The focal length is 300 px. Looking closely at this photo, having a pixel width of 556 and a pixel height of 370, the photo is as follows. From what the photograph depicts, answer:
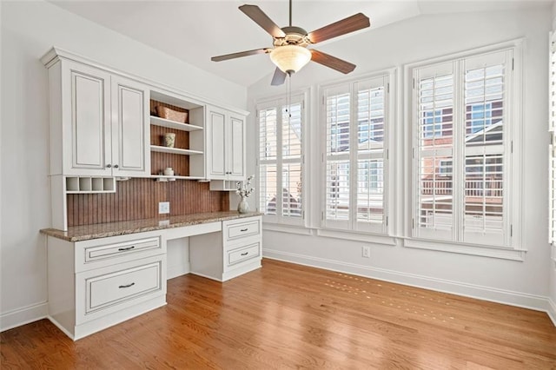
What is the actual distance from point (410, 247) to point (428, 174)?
87 centimetres

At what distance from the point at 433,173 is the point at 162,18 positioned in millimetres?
3339

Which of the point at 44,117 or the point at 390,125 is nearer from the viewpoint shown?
the point at 44,117

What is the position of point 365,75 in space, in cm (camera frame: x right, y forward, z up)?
(109, 373, 137)

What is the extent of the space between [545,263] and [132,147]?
410cm

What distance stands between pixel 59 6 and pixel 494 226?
183 inches

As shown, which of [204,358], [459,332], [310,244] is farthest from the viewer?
[310,244]

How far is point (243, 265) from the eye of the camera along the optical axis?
154 inches

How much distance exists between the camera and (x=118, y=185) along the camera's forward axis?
127 inches

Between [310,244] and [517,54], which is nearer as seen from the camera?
[517,54]

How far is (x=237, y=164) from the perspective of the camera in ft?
14.0

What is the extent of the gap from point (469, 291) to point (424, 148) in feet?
5.22

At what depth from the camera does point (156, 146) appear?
3.38 m

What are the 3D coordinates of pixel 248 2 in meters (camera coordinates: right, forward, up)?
(-0.30, 3.06, 1.87)

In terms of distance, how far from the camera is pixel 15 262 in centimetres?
251

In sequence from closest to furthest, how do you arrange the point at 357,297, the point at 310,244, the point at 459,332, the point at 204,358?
1. the point at 204,358
2. the point at 459,332
3. the point at 357,297
4. the point at 310,244

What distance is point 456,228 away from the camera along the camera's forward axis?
317 cm

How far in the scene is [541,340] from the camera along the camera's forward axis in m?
2.30

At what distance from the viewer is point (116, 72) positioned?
9.16 feet

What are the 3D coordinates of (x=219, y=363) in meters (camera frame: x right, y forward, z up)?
(-0.39, 2.02, -1.20)

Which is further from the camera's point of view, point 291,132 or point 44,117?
point 291,132

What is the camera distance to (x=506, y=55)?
2.91 metres

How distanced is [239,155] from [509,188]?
3148 mm
